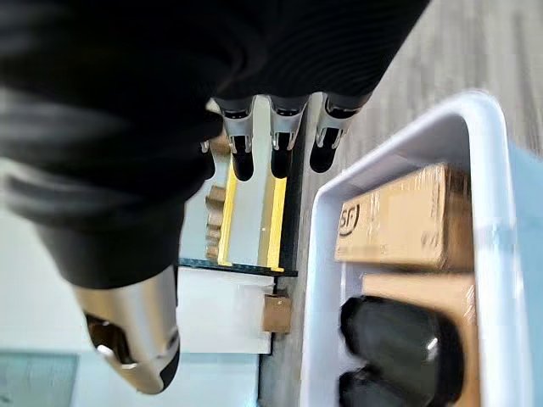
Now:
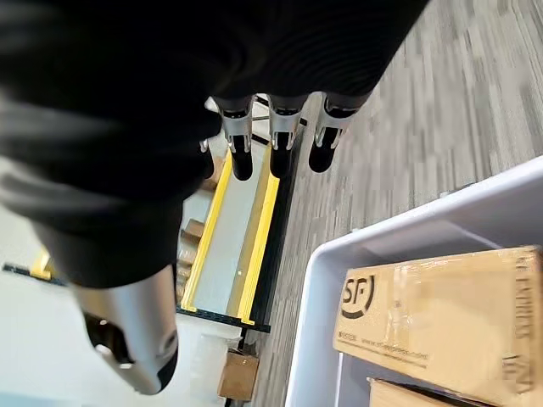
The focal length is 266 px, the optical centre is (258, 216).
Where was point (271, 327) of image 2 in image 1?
[298, 272]
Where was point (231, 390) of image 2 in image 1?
[272, 326]
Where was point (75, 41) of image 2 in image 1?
on the gripper
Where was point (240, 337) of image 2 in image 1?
[273, 284]
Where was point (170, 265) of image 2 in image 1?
on the gripper
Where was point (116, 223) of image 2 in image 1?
on the gripper
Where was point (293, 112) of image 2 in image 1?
on the gripper
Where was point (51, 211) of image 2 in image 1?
on the gripper
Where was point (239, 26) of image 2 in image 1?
on the gripper
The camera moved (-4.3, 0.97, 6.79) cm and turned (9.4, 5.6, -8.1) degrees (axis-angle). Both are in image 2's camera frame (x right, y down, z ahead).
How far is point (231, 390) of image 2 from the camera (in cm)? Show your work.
Same point in image 1: (272, 326)
Lens distortion: small
Without the rotation = (272, 326) rotated by (-9.4, -5.6, 8.1) degrees = (226, 381)
Parallax in y = 381 − 390 = -9 px, too small to triangulate
Depth ≈ 126.4 cm
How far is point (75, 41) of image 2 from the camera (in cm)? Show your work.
Same point in image 1: it moves with the camera, so can't triangulate
Depth ≈ 4.1 cm
